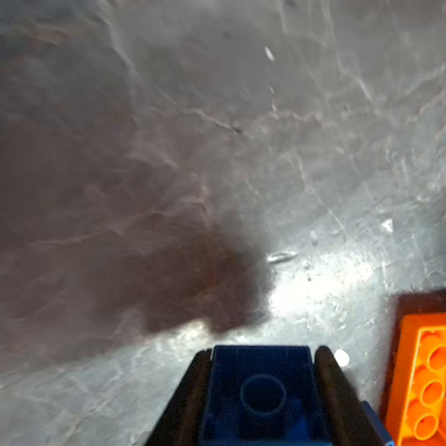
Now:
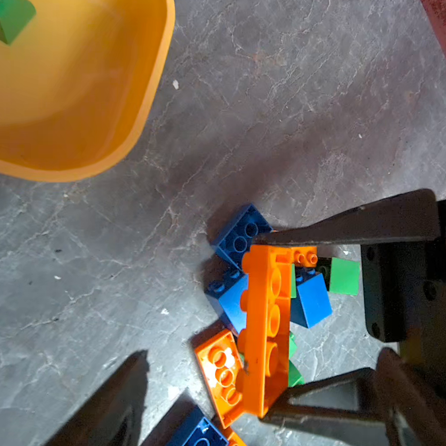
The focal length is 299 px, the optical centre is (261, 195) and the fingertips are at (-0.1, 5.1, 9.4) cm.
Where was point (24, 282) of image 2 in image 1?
[218, 26]
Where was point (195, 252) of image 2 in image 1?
out of view
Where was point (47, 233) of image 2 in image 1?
out of view
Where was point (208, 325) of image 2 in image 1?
[433, 289]
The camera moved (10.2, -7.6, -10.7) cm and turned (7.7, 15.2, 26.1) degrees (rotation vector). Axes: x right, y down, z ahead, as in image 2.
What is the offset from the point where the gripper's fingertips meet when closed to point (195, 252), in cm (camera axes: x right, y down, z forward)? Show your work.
In image 1: out of view, so can't triangulate
Depth ≈ 26.0 cm
Right of the camera ≈ -5.8 cm
Down from the camera ≈ 4.7 cm
From the fingertips = (right, down, depth) - fingertips = (-5.8, 4.7, 26.0) - (-0.1, 5.1, 9.4) = (-5.7, -0.4, 16.6) cm
Would the fingertips close on that exact spot? no
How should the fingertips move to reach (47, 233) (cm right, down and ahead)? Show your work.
In image 1: out of view, so can't triangulate
Depth ≈ 20.9 cm
Right of the camera ≈ -15.0 cm
Down from the camera ≈ 2.5 cm
From the fingertips = (right, down, depth) - fingertips = (-15.0, 2.5, 20.9) - (-0.1, 5.1, 9.4) = (-14.9, -2.6, 11.5) cm
Would the fingertips close on that exact spot? no
